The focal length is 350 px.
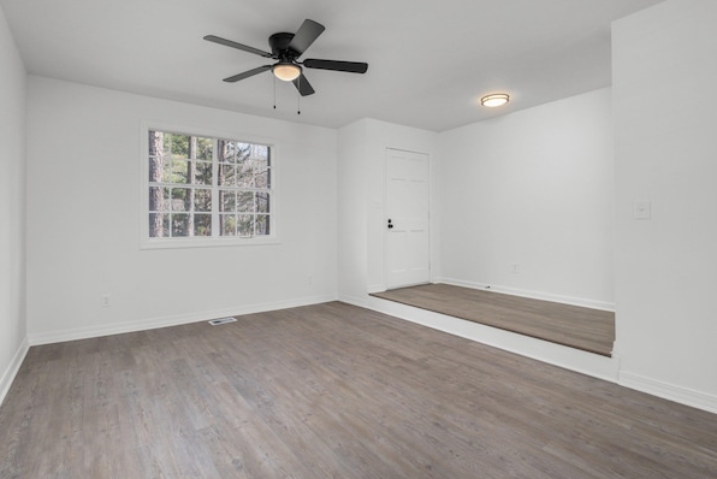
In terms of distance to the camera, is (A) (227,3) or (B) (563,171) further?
(B) (563,171)

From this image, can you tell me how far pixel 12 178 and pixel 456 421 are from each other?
3870 millimetres

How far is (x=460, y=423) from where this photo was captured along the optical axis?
2.15 m

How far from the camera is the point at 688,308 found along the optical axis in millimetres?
2387

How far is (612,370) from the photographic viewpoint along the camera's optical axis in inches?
107

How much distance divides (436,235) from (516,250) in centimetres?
140

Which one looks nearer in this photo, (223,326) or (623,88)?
(623,88)

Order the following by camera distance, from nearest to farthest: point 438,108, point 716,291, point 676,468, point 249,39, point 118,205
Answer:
point 676,468 → point 716,291 → point 249,39 → point 118,205 → point 438,108

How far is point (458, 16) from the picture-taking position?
2.58 metres

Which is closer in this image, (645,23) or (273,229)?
(645,23)

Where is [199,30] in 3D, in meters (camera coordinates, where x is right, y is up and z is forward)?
(-1.25, 1.64, 2.71)

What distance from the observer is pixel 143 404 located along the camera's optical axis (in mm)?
2350

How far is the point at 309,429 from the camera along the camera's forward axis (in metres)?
2.08

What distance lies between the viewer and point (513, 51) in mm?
3113

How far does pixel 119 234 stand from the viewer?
3.88m

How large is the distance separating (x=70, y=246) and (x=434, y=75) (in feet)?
13.8

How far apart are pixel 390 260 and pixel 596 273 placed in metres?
2.61

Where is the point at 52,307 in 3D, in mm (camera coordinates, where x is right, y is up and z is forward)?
(-3163, -701, 3531)

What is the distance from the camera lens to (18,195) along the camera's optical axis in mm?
3049

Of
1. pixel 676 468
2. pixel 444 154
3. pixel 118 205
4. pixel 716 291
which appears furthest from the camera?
pixel 444 154

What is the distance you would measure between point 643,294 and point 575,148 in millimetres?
2392

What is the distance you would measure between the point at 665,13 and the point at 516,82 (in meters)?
1.43

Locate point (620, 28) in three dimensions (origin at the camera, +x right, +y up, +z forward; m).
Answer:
(1.96, 1.58, 2.66)
